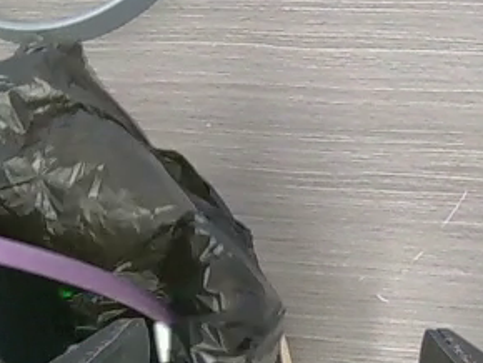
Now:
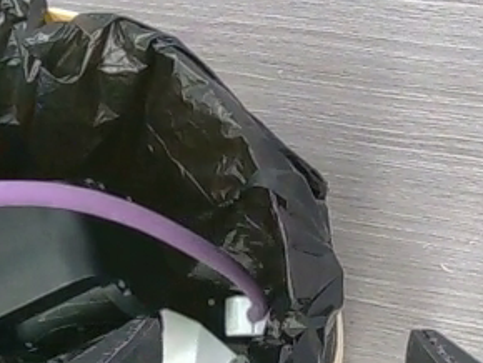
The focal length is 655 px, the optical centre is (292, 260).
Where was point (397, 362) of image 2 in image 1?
out of view
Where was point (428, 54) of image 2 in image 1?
[346, 98]
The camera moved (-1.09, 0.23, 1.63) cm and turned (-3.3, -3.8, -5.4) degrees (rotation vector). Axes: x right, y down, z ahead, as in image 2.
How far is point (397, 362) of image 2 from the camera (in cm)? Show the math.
Match in image 1: out of view, so can't triangulate
Estimated depth: about 42.7 cm
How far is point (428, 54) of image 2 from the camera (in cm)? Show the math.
Match in image 1: (346, 98)
Lens distortion: small
With the camera's turn undone = (346, 98) rotated by (3.3, 3.8, 5.4) degrees = (408, 64)
Parallax in x = 408 - 428 = -20 px
Pixels from centre = 408 - 292 = 116 px
Depth = (focal length * move right - pixels from centre * move ahead) / parallax = (655 * (-1.09) - 116 * 1.63) / (-20) = (-713.95 - 189.08) / (-20) = -903.03 / (-20) = 45.2 cm
